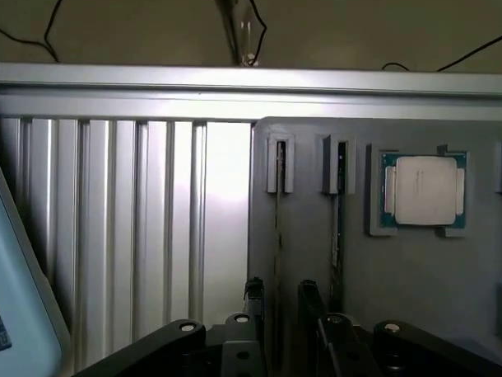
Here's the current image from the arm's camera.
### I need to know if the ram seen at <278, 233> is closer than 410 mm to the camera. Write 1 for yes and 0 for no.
1

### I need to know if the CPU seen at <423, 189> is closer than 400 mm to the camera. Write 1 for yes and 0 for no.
1

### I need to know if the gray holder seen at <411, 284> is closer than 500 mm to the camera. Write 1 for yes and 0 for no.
1

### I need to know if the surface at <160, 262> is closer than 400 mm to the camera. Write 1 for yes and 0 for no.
1

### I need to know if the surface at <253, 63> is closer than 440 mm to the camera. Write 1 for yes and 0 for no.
0

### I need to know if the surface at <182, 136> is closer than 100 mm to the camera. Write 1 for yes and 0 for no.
0

